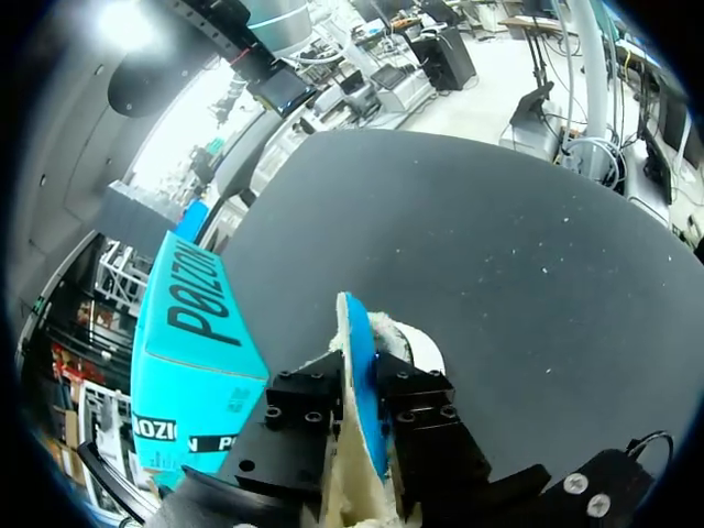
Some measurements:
<question>Quick one: depth of the insole at (359, 374)?</question>
<answer>9.3 cm.</answer>
<question>Need the camera-distance difference: the spot at (393, 141) minus the spot at (538, 314).</question>
<answer>17.0 cm.</answer>
<question>Between the insole at (359, 374) and the spot at (208, 153), how far is it?</question>
<answer>527.3 cm.</answer>
<question>Is it the case that the spot at (477, 180) lies farther from the camera than the spot at (208, 153)?</question>
<answer>No.</answer>
